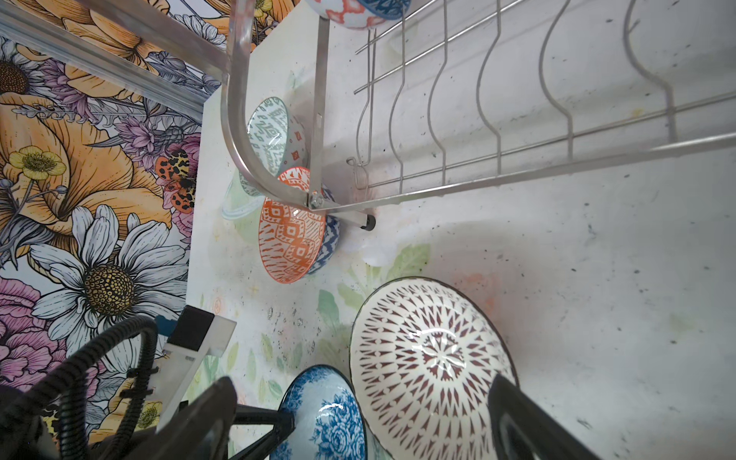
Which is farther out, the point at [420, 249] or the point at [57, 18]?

the point at [57, 18]

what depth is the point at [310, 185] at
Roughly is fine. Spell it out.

two hundred ten millimetres

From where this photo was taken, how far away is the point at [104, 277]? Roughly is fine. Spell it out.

five hundred forty-nine millimetres

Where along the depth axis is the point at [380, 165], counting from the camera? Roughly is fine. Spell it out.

two hundred seventy-three millimetres

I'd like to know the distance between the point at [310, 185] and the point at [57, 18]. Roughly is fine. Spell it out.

six hundred eighty millimetres

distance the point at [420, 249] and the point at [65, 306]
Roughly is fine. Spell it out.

six hundred ninety-seven millimetres

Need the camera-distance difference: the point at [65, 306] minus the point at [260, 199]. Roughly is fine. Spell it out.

seventy-six millimetres

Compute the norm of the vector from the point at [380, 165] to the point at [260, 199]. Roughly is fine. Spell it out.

two hundred forty-four millimetres

